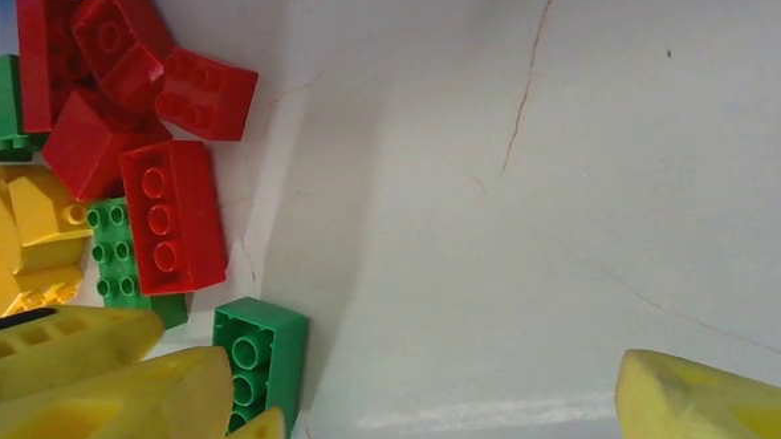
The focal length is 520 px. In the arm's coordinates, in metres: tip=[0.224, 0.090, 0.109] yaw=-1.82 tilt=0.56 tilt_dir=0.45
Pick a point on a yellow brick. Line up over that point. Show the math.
Yellow brick: at (47, 214)
Going straight down, the gripper lands at: (528, 270)
Offset right in the picture ≈ -0.212 m
Offset up in the picture ≈ 0.013 m
Picture right, in the arm's axes = (cos(yaw), sin(yaw)) = (cos(-1.82), sin(-1.82)) = (-0.247, -0.969)
Picture up, in the arm's axes = (-sin(yaw), cos(yaw)) = (0.969, -0.247)
Move = offset right · picture right + offset up · picture up = -0.212 · (-0.247, -0.969) + 0.013 · (0.969, -0.247) = (0.065, 0.202) m
New position = tip + move = (0.224, 0.090) + (0.065, 0.202) = (0.289, 0.292) m
Distance to move = √(0.065² + 0.202²) = 0.212 m
Lined up to begin with (within 0.02 m)? 0.212 ≥ 0.02, so no
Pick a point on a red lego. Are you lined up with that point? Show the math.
Red lego: at (169, 177)
Going straight down, the gripper lands at: (528, 270)
Offset right in the picture ≈ -0.148 m
Offset up in the picture ≈ 0.030 m
Picture right, in the arm's axes = (cos(yaw), sin(yaw)) = (cos(-1.82), sin(-1.82)) = (-0.247, -0.969)
Picture up, in the arm's axes = (-sin(yaw), cos(yaw)) = (0.969, -0.247)
Move = offset right · picture right + offset up · picture up = -0.148 · (-0.247, -0.969) + 0.030 · (0.969, -0.247) = (0.066, 0.136) m
New position = tip + move = (0.224, 0.090) + (0.066, 0.136) = (0.290, 0.226) m
Distance to move = √(0.066² + 0.136²) = 0.151 m
Lined up (within 0.02 m)? 0.151 ≥ 0.02, so no
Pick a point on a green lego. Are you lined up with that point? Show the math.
Green lego: at (263, 336)
Going straight down, the gripper lands at: (528, 270)
Offset right in the picture ≈ -0.102 m
Offset up in the picture ≈ -0.032 m
Picture right, in the arm's axes = (cos(yaw), sin(yaw)) = (cos(-1.82), sin(-1.82)) = (-0.247, -0.969)
Picture up, in the arm's axes = (-sin(yaw), cos(yaw)) = (0.969, -0.247)
Move = offset right · picture right + offset up · picture up = -0.102 · (-0.247, -0.969) + (-0.032) · (0.969, -0.247) = (-0.006, 0.107) m
New position = tip + move = (0.224, 0.090) + (-0.006, 0.107) = (0.218, 0.197) m
Distance to move = √((-0.006)² + 0.107²) = 0.107 m
Lined up (within 0.02 m)? 0.107 ≥ 0.02, so no
